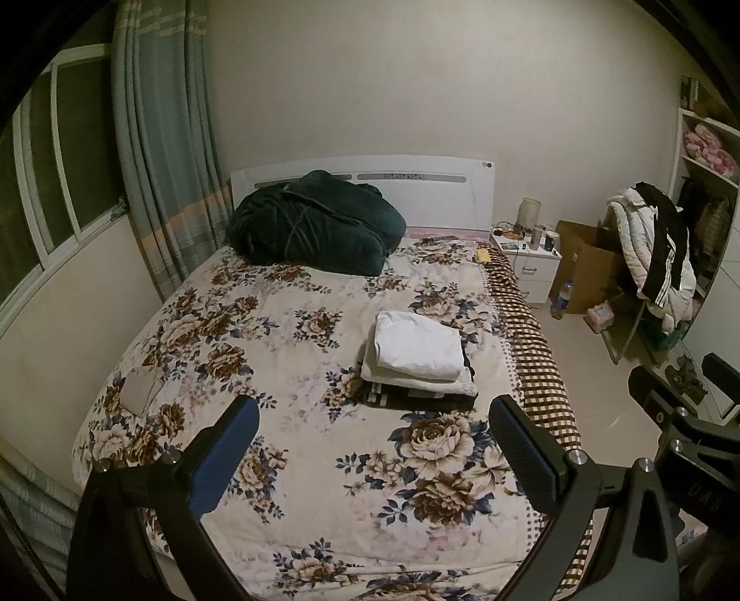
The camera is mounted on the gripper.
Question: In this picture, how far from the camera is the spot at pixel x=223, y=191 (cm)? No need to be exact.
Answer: Looks like 167 cm.

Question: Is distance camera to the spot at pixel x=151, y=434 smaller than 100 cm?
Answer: Yes

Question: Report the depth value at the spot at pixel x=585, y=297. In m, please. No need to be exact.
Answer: Depth: 1.55 m.

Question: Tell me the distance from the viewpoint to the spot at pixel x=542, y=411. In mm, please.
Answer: Roughly 654 mm.

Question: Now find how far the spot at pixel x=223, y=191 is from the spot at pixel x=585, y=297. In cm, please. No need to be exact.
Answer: About 262 cm.

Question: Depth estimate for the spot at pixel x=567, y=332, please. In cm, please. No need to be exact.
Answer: Looks like 157 cm.

